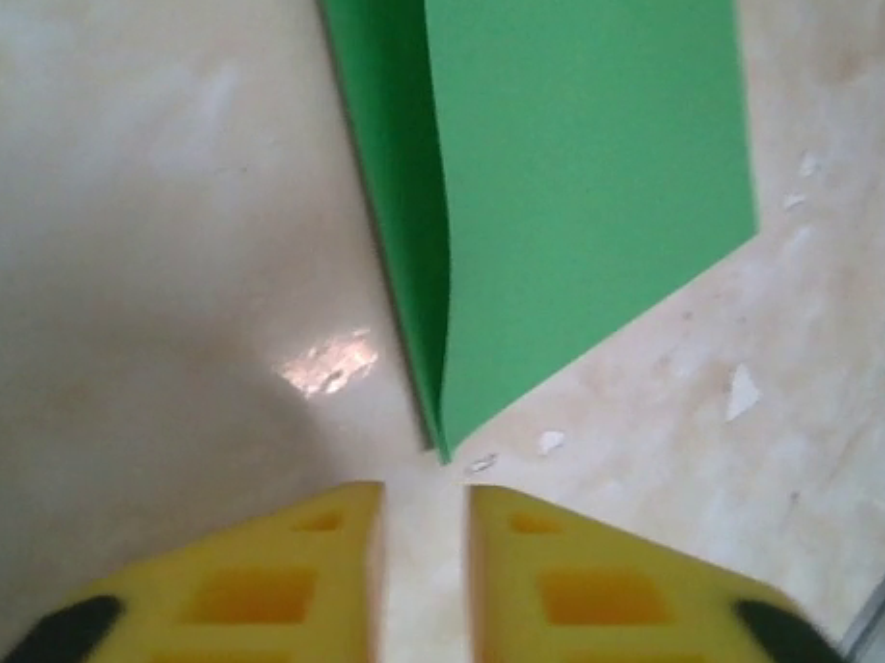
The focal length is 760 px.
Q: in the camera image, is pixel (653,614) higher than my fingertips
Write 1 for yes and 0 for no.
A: 0
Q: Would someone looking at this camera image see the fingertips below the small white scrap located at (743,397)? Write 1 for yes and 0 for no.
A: 1
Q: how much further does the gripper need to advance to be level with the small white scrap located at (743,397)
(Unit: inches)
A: About 2.7 inches
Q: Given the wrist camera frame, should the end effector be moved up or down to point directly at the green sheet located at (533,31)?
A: Up
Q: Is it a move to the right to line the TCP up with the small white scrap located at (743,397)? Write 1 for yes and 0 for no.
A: 1
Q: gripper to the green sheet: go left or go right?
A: Right
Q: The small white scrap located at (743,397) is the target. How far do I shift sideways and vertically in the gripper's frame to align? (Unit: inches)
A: Right 2.8 inches and down 1.3 inches
